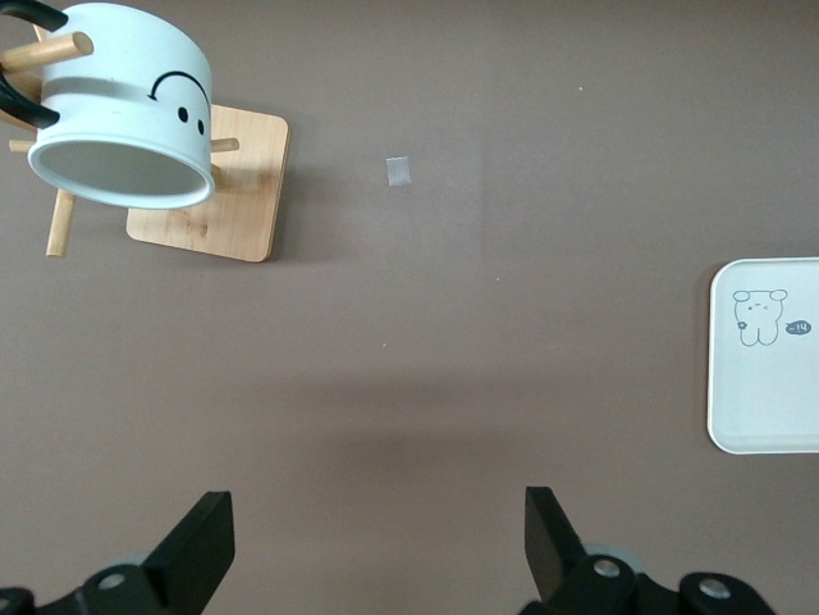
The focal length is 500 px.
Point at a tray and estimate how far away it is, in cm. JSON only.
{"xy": [763, 358], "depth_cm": 55.3}
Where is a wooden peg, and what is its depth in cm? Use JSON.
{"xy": [64, 208], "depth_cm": 31.9}
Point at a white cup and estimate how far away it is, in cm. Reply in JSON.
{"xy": [141, 69], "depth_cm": 26.6}
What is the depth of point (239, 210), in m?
0.539
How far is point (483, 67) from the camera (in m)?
0.535
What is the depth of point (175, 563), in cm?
11.5
